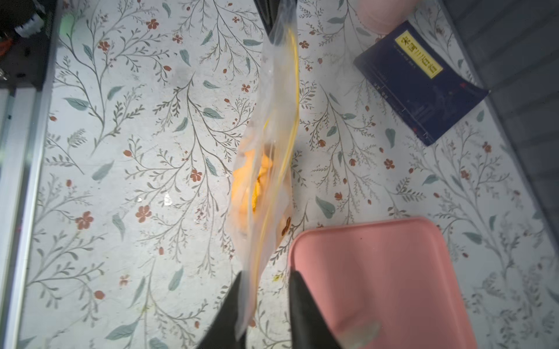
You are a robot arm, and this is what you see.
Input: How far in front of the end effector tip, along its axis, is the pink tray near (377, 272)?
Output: about 11.2 centimetres
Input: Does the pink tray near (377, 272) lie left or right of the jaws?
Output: right
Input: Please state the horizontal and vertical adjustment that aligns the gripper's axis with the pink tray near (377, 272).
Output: right 13.7 centimetres / down 13.6 centimetres
